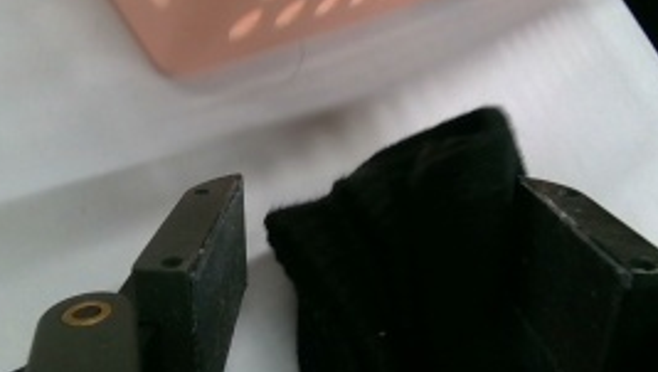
(1) Can you estimate how far the surface at [479, 70] is from the surface at [272, 294]?
Solution: About 13.6 centimeters.
(2) Estimate the true distance between the cloth near [420, 294] and the surface at [383, 296].
Solution: About 0.7 centimeters.
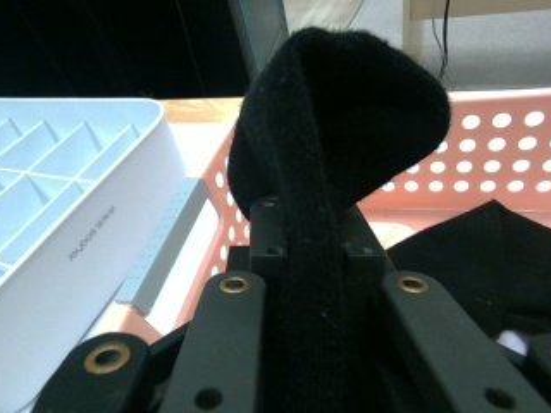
(3) Can you estimate how far the surface at [116, 117] is from the black knitted sock near [338, 121]?
Solution: About 30.2 centimeters.
(4) Estimate the true distance between the surface at [73, 26] and the surface at [415, 258].
Solution: About 147.8 centimeters.
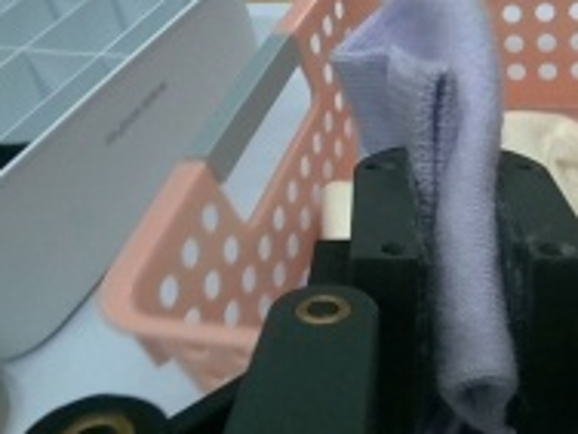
(5) Can you estimate how far the purple sock near [441, 136] is from the surface at [490, 217]?
Solution: About 2.3 centimeters.
(6) Estimate the true distance between the surface at [75, 370] and the surface at [321, 170].
Solution: About 12.9 centimeters.
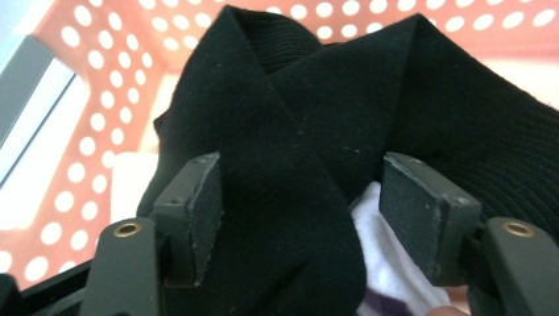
(7) Can you estimate how far the surface at [40, 19] is from the black cloth near [310, 99]?
Solution: About 12.9 centimeters.
(8) Estimate the true distance between the surface at [434, 237] and the surface at [549, 211].
Solution: About 4.2 centimeters.
